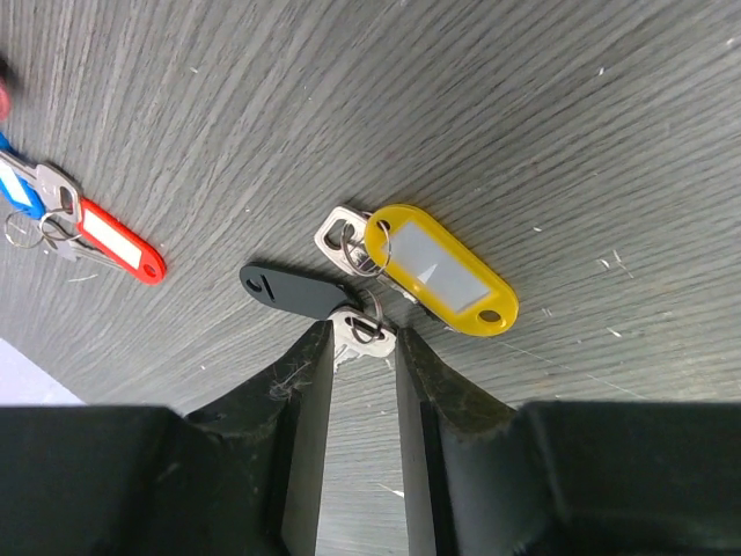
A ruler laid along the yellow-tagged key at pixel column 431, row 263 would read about 48 millimetres.
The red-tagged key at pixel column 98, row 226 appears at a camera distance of 187 millimetres.
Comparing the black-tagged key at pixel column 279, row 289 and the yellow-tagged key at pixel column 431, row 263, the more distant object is the black-tagged key.
